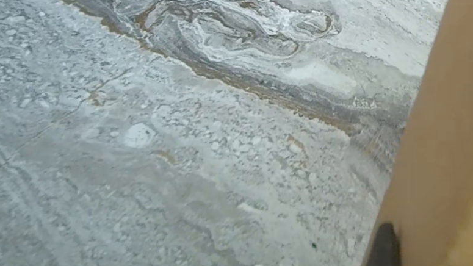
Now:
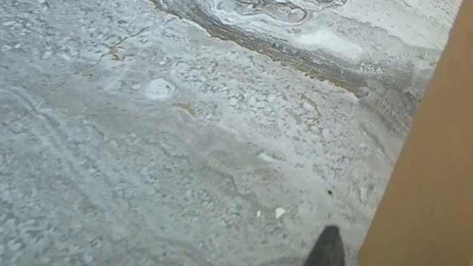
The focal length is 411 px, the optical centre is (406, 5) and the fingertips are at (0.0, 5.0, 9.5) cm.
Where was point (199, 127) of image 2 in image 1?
[178, 176]
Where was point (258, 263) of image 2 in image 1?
out of view
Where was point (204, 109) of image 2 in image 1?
[184, 155]
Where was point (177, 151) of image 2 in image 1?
[153, 204]
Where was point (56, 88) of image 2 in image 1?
[31, 138]
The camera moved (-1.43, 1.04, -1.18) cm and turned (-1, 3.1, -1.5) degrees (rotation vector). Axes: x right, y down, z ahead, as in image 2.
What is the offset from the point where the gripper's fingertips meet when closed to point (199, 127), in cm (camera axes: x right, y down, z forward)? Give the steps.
In image 1: (178, 176)
Lens distortion: small
Corrected for the turn = (178, 176) rotated by (1, -3.1, 1.5) degrees = (145, 167)
Shift in x = 145 - 199 = -54 px
Pixels from centre = 145 - 406 = -261 px
Depth = (focal length * move right - pixels from centre * move ahead) / shift = (411 * (-1.43) - (-261) * (-1.18)) / (-54) = (-587.73 - 307.98) / (-54) = -895.71 / (-54) = 16.6 cm
Right of the camera ≈ -8.3 cm
Down from the camera ≈ 4.6 cm
Offset = (right, down, depth) - fingertips = (-8.3, 4.6, 16.6) - (0.0, 5.0, 9.5) = (-8.3, -0.4, 7.1) cm
Between the fingers? no
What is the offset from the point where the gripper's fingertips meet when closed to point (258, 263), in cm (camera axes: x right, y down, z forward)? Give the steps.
In image 1: out of view, so can't triangulate
Depth ≈ 14.2 cm
Right of the camera ≈ -5.1 cm
Down from the camera ≈ 8.3 cm
Offset = (right, down, depth) - fingertips = (-5.1, 8.3, 14.2) - (0.0, 5.0, 9.5) = (-5.1, 3.3, 4.7) cm
Between the fingers? no
